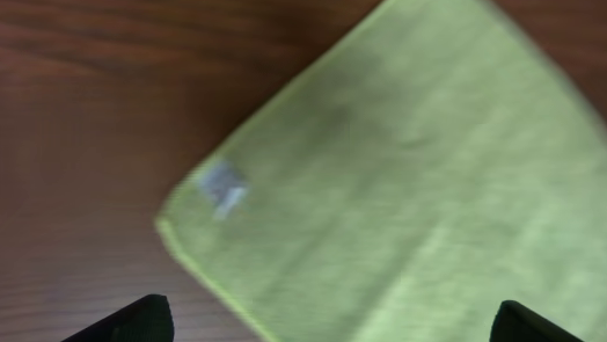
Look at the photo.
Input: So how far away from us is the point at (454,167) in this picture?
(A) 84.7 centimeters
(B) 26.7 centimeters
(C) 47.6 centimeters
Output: B
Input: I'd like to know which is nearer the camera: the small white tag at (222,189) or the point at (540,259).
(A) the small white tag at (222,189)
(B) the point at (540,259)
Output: A
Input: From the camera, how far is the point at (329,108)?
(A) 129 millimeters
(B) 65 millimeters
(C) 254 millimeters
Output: C
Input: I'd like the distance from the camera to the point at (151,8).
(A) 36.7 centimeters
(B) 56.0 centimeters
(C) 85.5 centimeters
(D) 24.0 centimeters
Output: D
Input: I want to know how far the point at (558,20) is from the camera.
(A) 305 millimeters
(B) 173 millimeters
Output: A
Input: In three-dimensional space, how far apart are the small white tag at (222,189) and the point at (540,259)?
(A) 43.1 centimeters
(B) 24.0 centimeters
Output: B
